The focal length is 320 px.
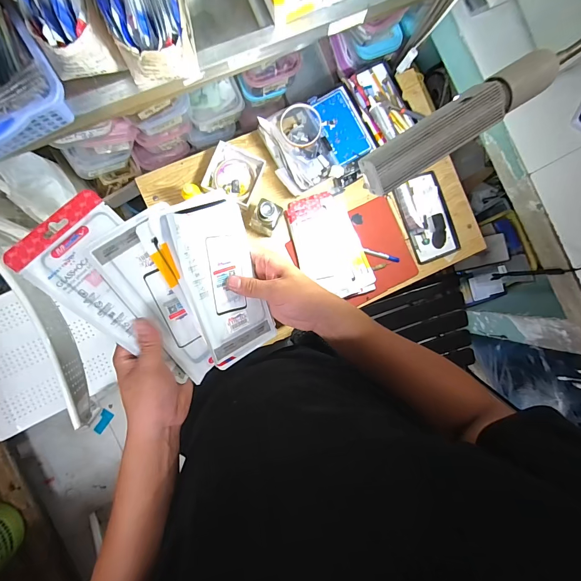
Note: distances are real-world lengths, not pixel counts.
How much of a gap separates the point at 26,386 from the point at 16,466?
526 millimetres

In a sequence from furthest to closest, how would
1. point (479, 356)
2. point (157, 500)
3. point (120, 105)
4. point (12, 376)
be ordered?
point (479, 356) > point (12, 376) > point (120, 105) > point (157, 500)

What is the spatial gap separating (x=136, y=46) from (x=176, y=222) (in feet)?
0.728

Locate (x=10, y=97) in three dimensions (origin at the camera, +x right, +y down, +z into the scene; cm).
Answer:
(-30.1, -20.7, 34.6)

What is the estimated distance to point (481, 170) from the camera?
1.073m

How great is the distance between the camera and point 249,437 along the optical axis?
0.457 meters

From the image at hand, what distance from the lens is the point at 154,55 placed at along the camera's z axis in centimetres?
38.9

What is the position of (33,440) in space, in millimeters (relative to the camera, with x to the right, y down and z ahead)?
(-1030, 604, 1293)

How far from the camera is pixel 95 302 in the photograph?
315 mm

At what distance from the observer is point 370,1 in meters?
0.480

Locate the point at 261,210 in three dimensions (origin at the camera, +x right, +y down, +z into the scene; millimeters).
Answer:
(-54, -148, 597)

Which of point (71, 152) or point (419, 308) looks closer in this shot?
point (71, 152)

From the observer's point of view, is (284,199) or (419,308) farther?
(419,308)

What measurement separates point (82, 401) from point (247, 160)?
1.985ft

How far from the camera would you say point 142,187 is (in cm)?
67.0

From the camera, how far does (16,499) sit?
1.152 m

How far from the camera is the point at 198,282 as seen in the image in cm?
36.3

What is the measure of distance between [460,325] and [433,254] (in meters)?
0.389

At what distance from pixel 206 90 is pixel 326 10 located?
350mm

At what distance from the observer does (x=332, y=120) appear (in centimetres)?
68.2

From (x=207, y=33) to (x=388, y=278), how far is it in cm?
66.2

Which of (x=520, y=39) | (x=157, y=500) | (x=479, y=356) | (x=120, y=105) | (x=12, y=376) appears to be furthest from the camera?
(x=479, y=356)

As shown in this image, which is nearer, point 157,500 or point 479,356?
point 157,500
